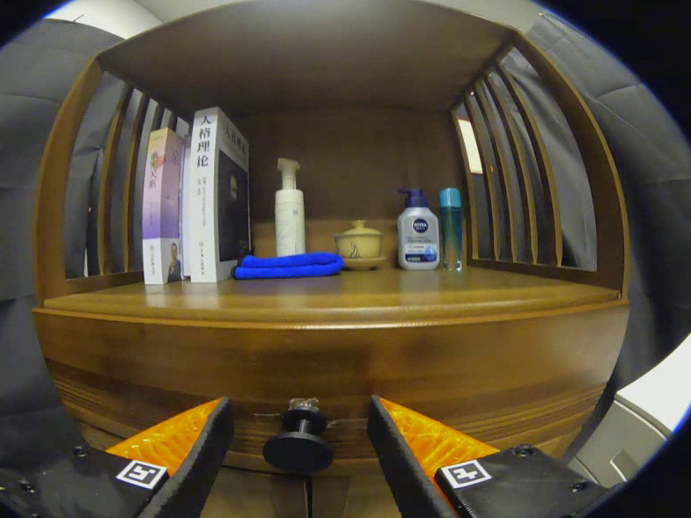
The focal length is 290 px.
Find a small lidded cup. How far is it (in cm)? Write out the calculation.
Pixel: (360, 243)
Edge pixels: (336, 246), (382, 244)
Apparent size = sqrt((382 - 336)**2 + (246 - 244)**2) = 46 px
Real size ~ 6.8 cm
Distance = focal length * real size / apparent size = 290 * 6.8 / 46 = 42.9 cm
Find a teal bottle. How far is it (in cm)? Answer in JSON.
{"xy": [451, 225], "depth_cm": 39.3}
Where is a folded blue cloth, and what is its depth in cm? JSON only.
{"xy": [289, 266], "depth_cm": 35.5}
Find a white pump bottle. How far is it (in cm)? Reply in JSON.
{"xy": [290, 210], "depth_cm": 40.1}
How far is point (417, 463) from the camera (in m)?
0.079
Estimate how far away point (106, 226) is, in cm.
29.2
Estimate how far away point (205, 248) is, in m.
0.326
